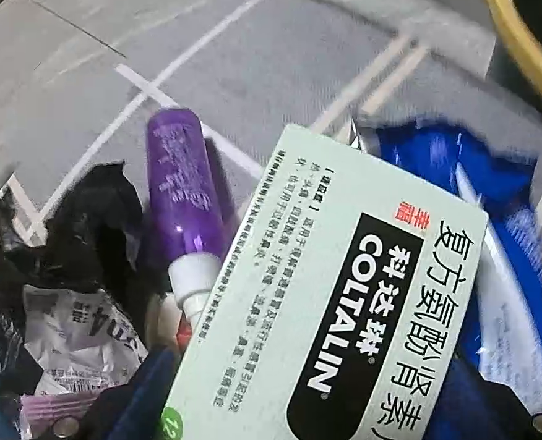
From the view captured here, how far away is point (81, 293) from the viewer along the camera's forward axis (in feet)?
0.401

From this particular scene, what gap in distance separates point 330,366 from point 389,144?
0.375 ft

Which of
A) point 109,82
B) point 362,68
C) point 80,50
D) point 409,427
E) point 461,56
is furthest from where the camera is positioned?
point 80,50

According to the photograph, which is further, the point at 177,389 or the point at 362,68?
the point at 362,68

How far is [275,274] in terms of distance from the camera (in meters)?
0.099

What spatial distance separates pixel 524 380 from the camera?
0.345 ft

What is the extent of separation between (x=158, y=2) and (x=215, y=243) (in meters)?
0.746

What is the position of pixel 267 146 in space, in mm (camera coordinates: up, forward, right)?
(41, 209, -2)

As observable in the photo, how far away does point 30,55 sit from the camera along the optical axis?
728mm

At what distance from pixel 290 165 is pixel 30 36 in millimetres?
1050

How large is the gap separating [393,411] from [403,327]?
0.023m

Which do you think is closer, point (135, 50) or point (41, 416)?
point (41, 416)

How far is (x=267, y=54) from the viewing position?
237mm

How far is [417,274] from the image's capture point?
0.326ft

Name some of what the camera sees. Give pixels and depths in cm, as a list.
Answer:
- black crumpled bag (77, 231): 13.4 cm
- purple bottle (182, 200): 16.7 cm
- pale green medicine box (312, 342): 9.3 cm
- blue foil packet (510, 231): 14.9 cm
- white wrapper (83, 342): 12.8 cm

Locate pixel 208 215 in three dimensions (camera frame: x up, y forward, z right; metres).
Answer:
(0.002, 0.168, -0.028)

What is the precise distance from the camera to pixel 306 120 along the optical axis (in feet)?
0.692

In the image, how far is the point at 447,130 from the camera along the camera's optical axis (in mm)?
156
